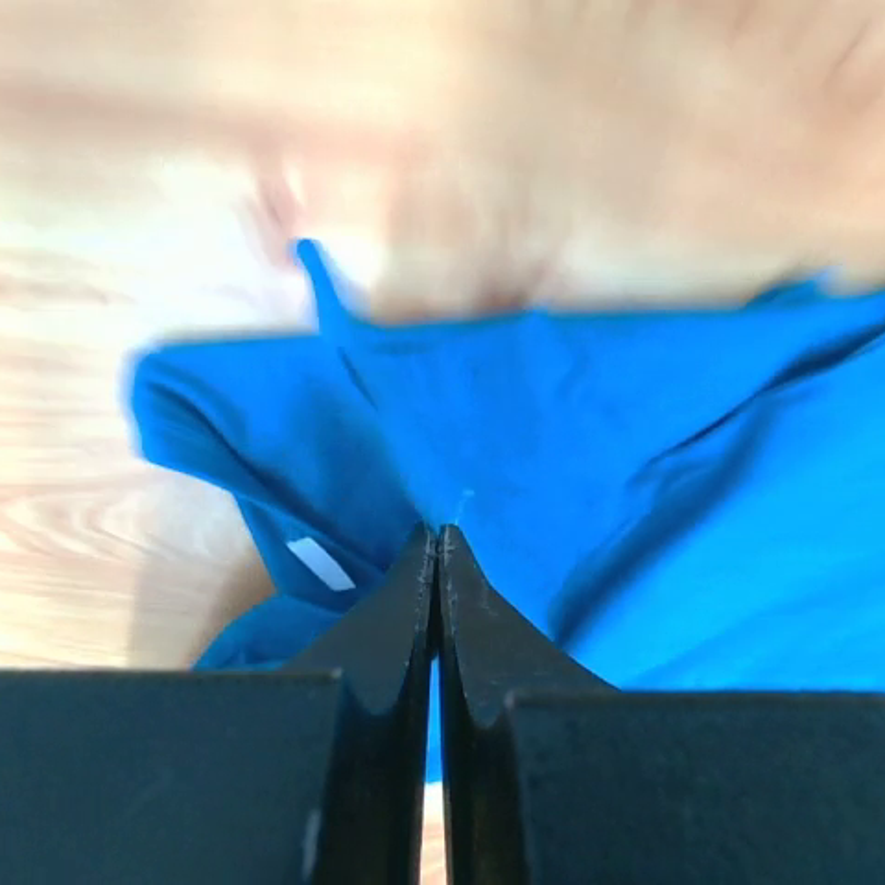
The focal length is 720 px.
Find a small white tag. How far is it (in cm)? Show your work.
Pixel: (305, 548)
Endpoints: (298, 540), (346, 589)
Size in the image = sqrt((346 - 298)**2 + (589 - 540)**2) = 69 px
Physical size ~ 2.5 cm
Distance from the camera = focal length * physical size / size in the image = 720 * 2.5 / 69 = 26.1 cm
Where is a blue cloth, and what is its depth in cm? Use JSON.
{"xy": [764, 496], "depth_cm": 26.7}
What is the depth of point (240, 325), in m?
0.253
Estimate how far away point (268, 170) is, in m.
0.242
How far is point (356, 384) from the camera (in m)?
0.253
